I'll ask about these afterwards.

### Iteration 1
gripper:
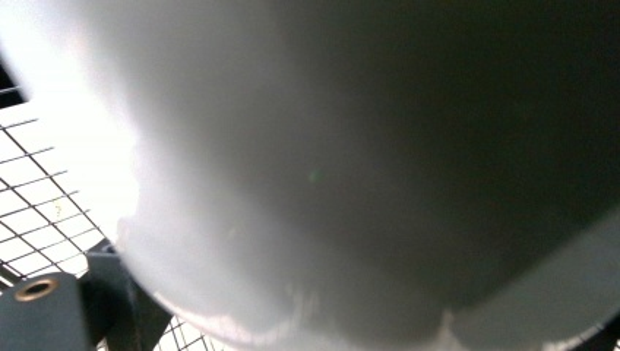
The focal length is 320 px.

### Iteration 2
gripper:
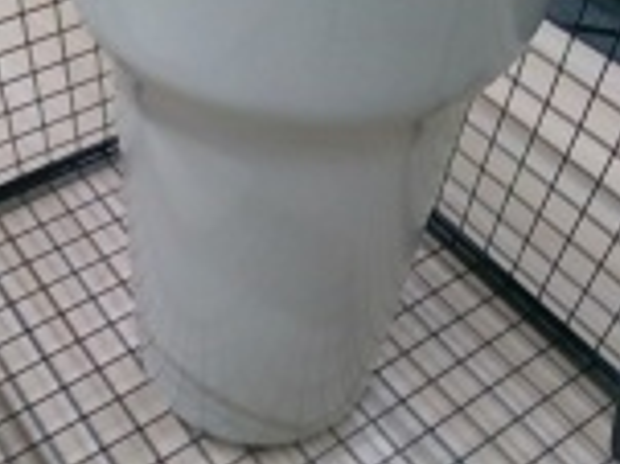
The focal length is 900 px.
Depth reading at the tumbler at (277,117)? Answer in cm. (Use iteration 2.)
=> 15.9
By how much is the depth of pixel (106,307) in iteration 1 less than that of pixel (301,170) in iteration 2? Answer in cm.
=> 10.7
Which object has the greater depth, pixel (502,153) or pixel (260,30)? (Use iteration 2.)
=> pixel (502,153)
